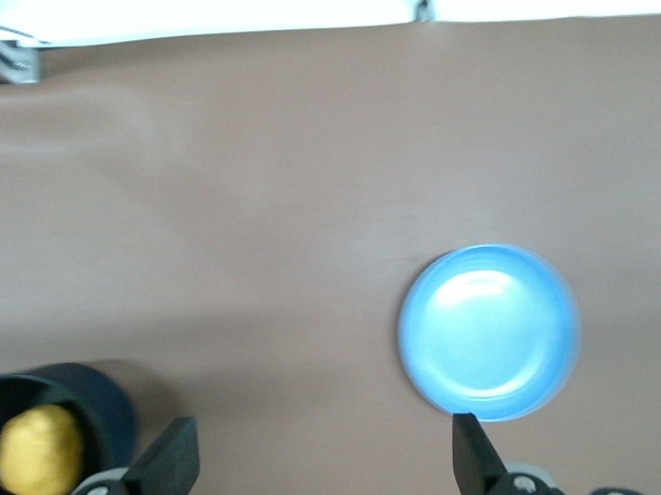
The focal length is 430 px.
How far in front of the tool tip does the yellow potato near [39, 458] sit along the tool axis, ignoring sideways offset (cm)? 21 cm
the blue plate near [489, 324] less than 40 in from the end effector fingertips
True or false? True
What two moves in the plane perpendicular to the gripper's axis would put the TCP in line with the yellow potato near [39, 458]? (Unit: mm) 273 mm left and 143 mm down
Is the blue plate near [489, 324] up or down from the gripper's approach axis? Down
